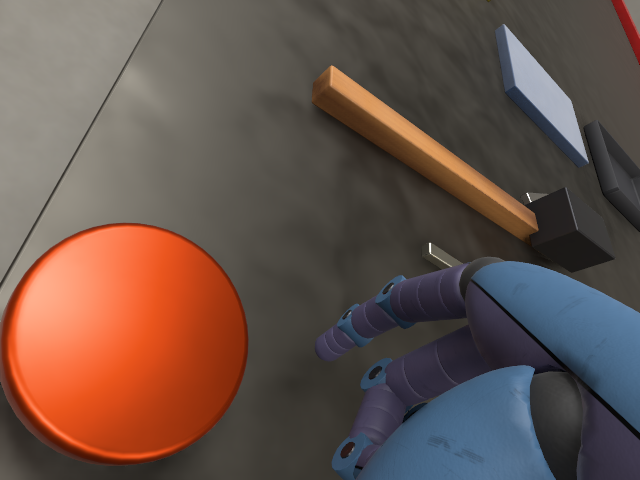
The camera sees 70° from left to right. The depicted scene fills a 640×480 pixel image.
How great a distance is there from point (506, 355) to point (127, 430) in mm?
125

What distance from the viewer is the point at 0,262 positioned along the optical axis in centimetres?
101.3

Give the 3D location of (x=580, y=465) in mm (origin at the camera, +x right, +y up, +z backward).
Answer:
(40, -34, -70)

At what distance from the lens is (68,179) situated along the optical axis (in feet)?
0.69

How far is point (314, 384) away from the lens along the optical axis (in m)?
0.26

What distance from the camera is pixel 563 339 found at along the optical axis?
85 millimetres

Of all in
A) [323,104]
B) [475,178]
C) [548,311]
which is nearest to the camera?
[548,311]

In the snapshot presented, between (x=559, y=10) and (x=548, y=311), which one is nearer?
(x=548, y=311)

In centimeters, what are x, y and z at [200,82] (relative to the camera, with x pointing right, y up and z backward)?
(-7.5, 9.9, -28.7)

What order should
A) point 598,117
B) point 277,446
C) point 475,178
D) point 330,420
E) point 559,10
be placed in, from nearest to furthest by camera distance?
point 277,446 < point 330,420 < point 475,178 < point 598,117 < point 559,10

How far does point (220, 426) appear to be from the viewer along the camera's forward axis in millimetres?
214

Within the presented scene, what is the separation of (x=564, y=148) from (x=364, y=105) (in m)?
0.53

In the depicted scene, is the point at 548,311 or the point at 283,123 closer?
the point at 548,311

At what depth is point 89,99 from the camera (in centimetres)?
130.3

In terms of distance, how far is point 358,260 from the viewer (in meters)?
0.32

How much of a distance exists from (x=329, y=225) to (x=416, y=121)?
200 mm

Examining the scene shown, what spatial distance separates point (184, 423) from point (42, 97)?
1332 millimetres

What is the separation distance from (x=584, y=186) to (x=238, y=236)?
0.70 metres

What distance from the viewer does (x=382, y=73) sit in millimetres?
448

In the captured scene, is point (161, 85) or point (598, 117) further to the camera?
point (598, 117)

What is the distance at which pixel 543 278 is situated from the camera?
0.11 metres

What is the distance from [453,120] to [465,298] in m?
0.43

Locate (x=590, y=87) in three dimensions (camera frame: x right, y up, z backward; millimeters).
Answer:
(662, 373, -1119)
